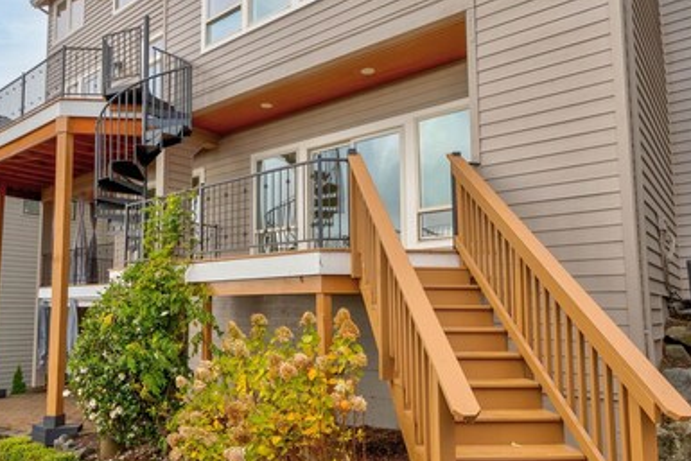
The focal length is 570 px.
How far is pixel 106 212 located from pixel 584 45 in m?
9.78

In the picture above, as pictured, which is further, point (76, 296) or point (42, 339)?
point (42, 339)

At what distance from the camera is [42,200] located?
12.5 metres

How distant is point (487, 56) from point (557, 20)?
0.66 meters

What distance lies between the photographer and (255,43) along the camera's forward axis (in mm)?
7620

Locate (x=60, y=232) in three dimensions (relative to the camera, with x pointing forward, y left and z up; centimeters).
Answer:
(730, 381, -2)

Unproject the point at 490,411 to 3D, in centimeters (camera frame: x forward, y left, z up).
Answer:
(393, -97, -123)

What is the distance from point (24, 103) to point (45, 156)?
93 centimetres

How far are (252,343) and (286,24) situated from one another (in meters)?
4.70

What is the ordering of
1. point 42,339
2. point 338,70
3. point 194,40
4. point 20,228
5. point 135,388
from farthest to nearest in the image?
1. point 20,228
2. point 42,339
3. point 194,40
4. point 338,70
5. point 135,388

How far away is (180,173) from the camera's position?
853 cm

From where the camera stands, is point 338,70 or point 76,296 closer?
point 338,70

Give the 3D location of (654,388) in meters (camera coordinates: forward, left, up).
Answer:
(2.91, -1.49, -0.77)

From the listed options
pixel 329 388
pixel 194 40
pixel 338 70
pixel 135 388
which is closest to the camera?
pixel 329 388

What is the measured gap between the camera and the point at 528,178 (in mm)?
5309

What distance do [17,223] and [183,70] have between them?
8.87 m

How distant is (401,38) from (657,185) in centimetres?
301

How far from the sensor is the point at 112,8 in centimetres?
1265

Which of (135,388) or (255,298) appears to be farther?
(255,298)

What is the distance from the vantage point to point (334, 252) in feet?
16.9

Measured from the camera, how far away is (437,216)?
6700mm

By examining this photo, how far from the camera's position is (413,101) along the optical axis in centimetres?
707

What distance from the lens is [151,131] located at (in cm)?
751
